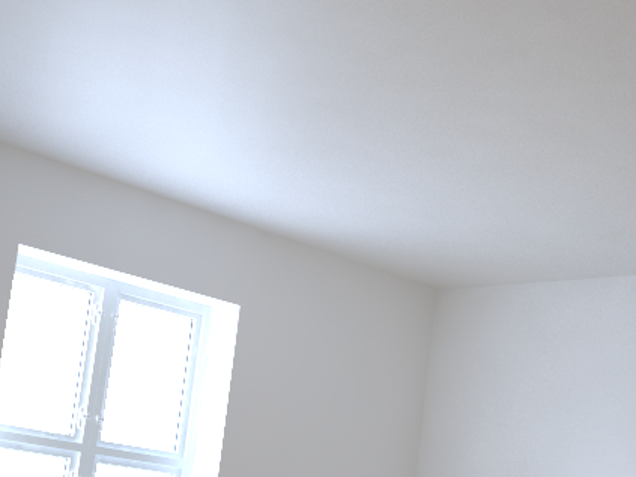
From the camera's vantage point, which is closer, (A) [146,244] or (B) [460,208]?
(B) [460,208]

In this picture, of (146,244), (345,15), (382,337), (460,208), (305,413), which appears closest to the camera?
(345,15)

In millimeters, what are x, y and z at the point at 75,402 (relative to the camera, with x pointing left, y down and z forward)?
(1086, 738, 6023)

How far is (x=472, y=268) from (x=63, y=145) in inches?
88.7

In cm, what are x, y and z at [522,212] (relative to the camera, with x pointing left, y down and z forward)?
(-86, -11, 562)

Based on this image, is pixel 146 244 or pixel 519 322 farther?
pixel 519 322

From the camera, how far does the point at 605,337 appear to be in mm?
6490

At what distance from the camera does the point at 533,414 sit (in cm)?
669

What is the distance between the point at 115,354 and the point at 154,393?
287 mm

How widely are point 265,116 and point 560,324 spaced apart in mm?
2505

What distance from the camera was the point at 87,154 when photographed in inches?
221

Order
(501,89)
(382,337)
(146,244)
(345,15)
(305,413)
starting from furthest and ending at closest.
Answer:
(382,337) > (305,413) > (146,244) > (501,89) > (345,15)

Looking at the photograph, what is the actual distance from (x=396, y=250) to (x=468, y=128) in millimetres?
1982

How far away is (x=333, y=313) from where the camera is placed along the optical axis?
22.4 ft

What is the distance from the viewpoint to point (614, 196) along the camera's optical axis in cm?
522

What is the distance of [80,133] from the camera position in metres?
5.33

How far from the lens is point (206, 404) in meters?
6.41

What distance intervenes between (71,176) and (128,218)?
1.08ft

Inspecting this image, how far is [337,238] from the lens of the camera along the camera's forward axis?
21.3ft

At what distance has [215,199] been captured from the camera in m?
6.06

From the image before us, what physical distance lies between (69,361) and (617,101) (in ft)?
9.55

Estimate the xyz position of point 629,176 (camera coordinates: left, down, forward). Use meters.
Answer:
(-1.16, -0.23, 4.95)

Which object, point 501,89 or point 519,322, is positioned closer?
point 501,89
